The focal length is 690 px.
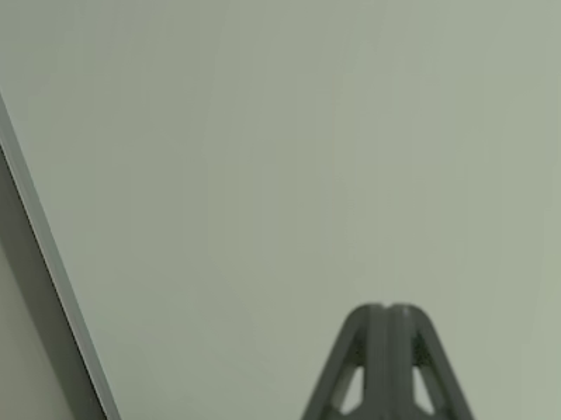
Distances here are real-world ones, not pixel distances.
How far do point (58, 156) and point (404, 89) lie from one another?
360 mm

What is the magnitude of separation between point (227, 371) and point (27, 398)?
0.248 metres

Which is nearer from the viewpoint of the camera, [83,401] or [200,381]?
[200,381]

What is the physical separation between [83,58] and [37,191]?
16.5 cm

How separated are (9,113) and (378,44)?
374mm

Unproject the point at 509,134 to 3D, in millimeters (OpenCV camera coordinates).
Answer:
(217, -72, 635)

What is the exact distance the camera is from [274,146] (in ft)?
2.267

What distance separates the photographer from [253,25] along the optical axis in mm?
640

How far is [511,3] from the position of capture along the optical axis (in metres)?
0.582

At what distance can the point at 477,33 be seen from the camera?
0.599 m

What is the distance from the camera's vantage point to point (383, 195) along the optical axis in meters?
0.693

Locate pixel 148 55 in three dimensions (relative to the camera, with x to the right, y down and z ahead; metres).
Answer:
(-0.118, -0.142, 0.673)

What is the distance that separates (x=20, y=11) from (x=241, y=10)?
0.206 metres

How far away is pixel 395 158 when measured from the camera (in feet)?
2.202

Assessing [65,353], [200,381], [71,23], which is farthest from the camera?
[65,353]

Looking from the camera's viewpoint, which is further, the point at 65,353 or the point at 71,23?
the point at 65,353

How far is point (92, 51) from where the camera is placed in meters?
0.682

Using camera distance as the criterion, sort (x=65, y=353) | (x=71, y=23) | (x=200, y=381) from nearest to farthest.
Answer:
(x=71, y=23) → (x=200, y=381) → (x=65, y=353)

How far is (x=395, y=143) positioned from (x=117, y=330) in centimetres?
41.4

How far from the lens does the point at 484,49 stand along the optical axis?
605 millimetres

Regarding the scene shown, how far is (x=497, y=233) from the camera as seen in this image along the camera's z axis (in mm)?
687

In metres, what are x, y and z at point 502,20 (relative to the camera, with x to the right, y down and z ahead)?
(0.193, -0.163, 0.590)
